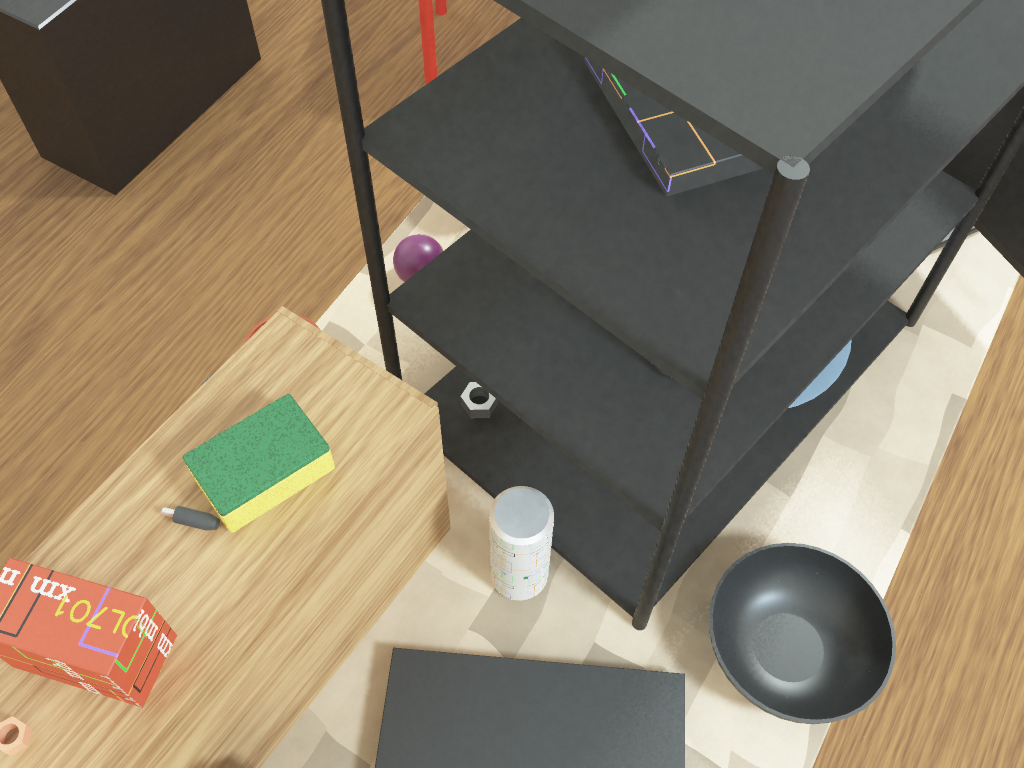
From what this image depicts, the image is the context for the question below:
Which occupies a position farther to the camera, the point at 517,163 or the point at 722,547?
the point at 722,547

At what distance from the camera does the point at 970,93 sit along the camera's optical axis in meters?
0.74

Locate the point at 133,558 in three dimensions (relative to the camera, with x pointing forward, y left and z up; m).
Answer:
(0.724, 0.265, -0.122)

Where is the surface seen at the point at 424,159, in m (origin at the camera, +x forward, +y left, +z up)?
(0.701, 0.059, 0.152)

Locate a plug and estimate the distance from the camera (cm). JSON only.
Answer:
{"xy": [192, 518], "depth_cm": 72.8}

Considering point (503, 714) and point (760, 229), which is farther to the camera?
point (503, 714)

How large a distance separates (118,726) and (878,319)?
829 mm

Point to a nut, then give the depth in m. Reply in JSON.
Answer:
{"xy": [477, 408], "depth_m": 1.021}

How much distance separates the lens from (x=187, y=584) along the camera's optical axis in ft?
2.34

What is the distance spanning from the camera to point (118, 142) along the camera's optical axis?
215.6cm

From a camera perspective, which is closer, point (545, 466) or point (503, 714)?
point (503, 714)

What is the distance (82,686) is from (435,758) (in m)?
0.30

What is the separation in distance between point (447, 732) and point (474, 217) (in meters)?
0.44

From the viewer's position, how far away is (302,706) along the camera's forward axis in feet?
2.88

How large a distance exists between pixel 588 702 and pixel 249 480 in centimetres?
35.4

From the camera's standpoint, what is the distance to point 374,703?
2.934ft

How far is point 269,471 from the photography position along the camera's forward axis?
723 millimetres

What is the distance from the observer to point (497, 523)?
2.753ft

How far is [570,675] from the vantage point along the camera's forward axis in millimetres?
886
